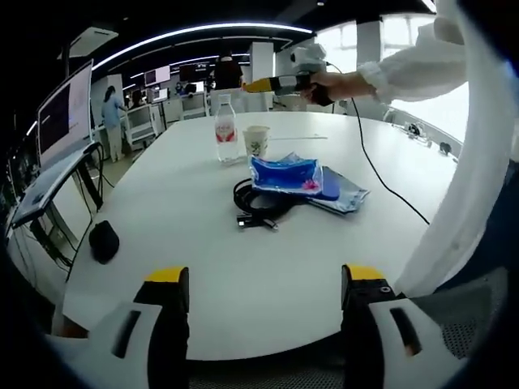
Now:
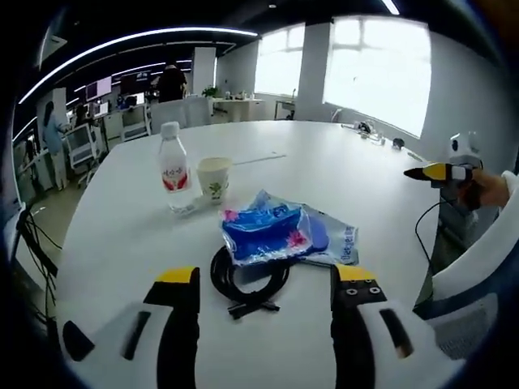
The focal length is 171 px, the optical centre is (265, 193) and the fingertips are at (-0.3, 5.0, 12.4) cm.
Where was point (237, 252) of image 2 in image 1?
[258, 181]
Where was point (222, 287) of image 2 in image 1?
[239, 201]
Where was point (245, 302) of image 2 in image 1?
[251, 213]
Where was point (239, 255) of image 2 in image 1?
[259, 183]
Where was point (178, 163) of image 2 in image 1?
[228, 121]
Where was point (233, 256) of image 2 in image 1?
[253, 180]
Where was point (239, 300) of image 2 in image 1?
[248, 211]
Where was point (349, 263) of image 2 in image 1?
[351, 211]
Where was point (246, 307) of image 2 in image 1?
[252, 219]
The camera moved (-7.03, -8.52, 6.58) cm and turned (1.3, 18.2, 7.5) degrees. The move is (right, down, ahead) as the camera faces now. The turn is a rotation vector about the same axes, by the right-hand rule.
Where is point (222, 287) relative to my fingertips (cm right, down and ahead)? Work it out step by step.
In image 1: (239, 201)
Lens distortion: too large to triangulate
Depth ≈ 18.5 cm
Right of the camera ≈ -5.3 cm
Down from the camera ≈ 11.7 cm
Offset = (right, down, depth) - fingertips = (-5.3, 11.7, 18.5) - (-0.3, 5.0, 12.4) = (-5.0, 6.7, 6.1) cm
If I closed now, would that point be between the fingertips? no
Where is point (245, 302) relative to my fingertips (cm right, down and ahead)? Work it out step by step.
In image 1: (251, 213)
Lens distortion: too large to triangulate
Depth ≈ 17.3 cm
Right of the camera ≈ -2.4 cm
Down from the camera ≈ 13.1 cm
Offset = (right, down, depth) - fingertips = (-2.4, 13.1, 17.3) - (-0.3, 5.0, 12.4) = (-2.1, 8.1, 4.9) cm
If I closed now, would that point be between the fingertips? no
